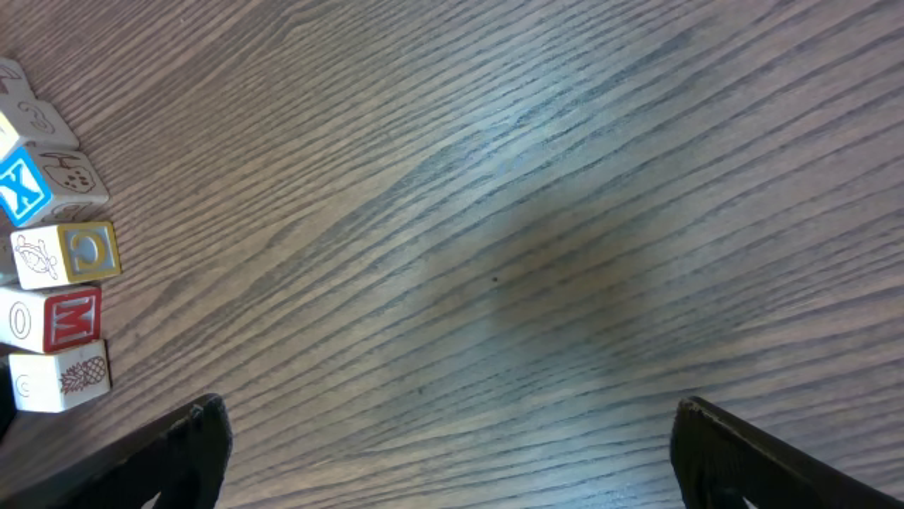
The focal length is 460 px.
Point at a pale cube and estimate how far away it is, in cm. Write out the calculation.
Pixel: (64, 375)
Edges: (56, 354), (65, 411)
Span in the image = √((65 - 56)² + (411 - 354)²) = 58 px
Actual span ≈ 3.0 cm
Distance from the camera = focal length × actual span / span in the image = 460 × 3.0 / 58 = 23.8 cm
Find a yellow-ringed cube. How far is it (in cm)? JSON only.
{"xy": [82, 253], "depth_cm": 23.1}
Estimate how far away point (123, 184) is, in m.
0.245
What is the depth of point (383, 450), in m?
0.229
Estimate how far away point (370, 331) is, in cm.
22.3
